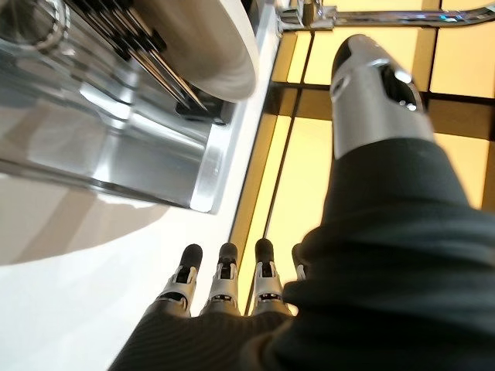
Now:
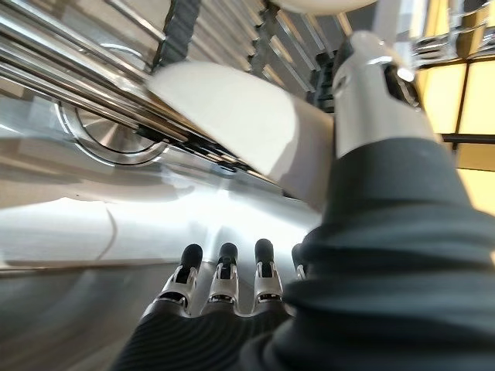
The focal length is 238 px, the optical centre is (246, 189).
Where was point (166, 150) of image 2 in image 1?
[57, 50]
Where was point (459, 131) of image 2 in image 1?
[304, 81]
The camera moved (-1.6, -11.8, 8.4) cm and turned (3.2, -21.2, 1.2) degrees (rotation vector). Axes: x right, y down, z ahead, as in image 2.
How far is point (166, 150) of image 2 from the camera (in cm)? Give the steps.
Same point in image 1: (57, 50)
Lens distortion: small
Corrected for the turn = (57, 50) rotated by (-3.2, 21.2, -1.2) degrees = (173, 92)
Disparity in y = 92 - 150 = -58 px
Pixels from centre = 92 - 189 = -97 px
Depth = (focal length * move down - pixels from centre * move ahead) / disparity = (238 * (-11.8) - (-97) * 8.4) / (-58) = (-2808.4 - (-814.8)) / (-58) = -1993.6 / (-58) = 34.4 cm
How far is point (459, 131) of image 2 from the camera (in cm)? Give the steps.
Same point in image 1: (304, 81)
Lens distortion: small
Corrected for the turn = (304, 81) rotated by (-3.2, 21.2, -1.2) degrees = (406, 77)
Disparity in y = 77 - 131 = -54 px
Pixels from centre = 77 - 189 = -112 px
Depth = (focal length * move down - pixels from centre * move ahead) / disparity = (238 * (-11.8) - (-112) * 8.4) / (-54) = (-2808.4 - (-940.8)) / (-54) = -1867.6 / (-54) = 34.6 cm
